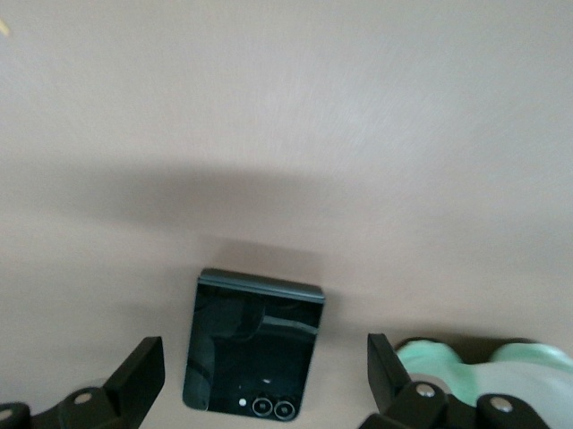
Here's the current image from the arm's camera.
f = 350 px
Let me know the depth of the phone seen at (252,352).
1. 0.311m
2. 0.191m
2
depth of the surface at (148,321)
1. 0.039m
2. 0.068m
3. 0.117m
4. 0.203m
4
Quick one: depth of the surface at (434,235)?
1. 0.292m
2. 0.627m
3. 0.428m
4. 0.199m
4
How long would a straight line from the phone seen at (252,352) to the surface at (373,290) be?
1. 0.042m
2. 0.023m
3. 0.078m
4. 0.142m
3
